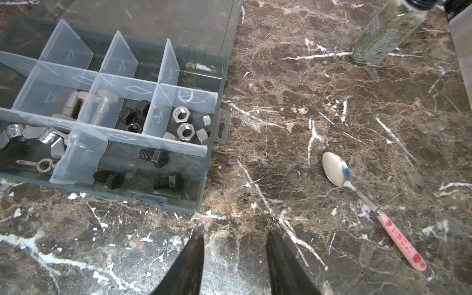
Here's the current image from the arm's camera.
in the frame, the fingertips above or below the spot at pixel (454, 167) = below
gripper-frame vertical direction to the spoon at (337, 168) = down
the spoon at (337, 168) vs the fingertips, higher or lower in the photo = higher
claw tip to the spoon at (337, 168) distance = 20.1 cm
